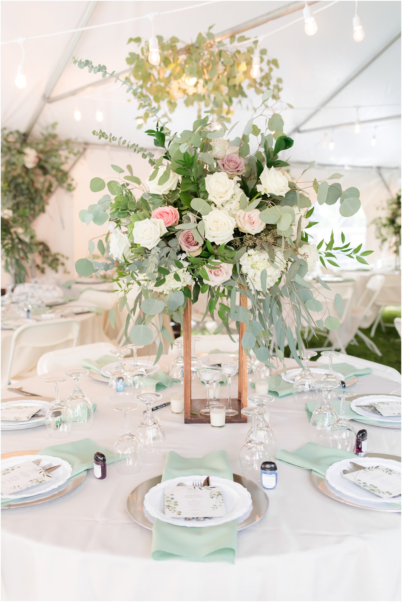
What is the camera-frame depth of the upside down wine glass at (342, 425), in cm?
138.1
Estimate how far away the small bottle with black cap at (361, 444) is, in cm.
136.0
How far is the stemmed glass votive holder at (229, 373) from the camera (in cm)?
168.5
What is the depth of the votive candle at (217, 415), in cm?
158.2
